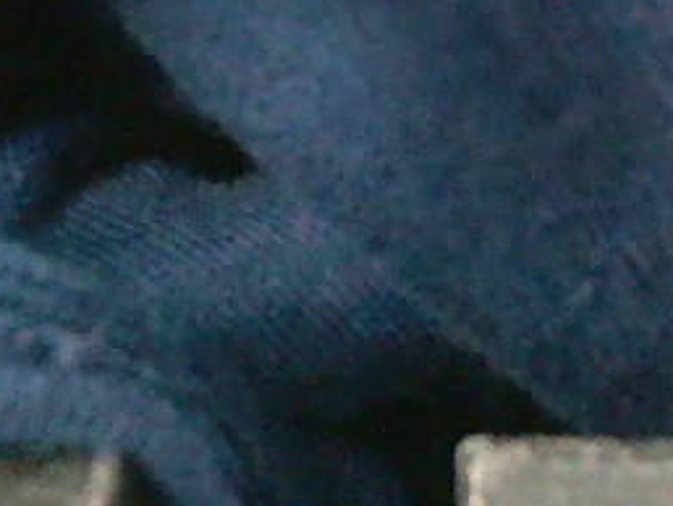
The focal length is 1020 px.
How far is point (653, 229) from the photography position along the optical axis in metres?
0.070

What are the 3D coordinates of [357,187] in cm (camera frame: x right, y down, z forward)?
(0.2, -0.5, 6.9)

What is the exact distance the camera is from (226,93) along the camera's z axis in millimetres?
68

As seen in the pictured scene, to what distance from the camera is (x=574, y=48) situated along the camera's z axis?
0.209 ft

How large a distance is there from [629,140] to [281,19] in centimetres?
2.4

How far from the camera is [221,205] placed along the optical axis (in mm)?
74

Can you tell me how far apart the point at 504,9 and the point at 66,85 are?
1.35 inches

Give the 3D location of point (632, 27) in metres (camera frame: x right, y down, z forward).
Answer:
(0.019, -0.015, 0.063)

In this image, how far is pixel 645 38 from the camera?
0.064 metres

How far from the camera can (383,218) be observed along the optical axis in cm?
7.0

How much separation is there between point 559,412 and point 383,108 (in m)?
0.027

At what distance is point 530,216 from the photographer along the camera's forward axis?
0.070 m

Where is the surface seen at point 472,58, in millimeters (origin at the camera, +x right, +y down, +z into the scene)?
(9, -12, 64)

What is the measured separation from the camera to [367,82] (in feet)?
0.215

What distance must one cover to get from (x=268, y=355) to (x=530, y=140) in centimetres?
2.3

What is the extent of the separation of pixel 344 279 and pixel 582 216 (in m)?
0.017

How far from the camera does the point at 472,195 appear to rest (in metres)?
0.069

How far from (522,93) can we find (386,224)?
13 millimetres
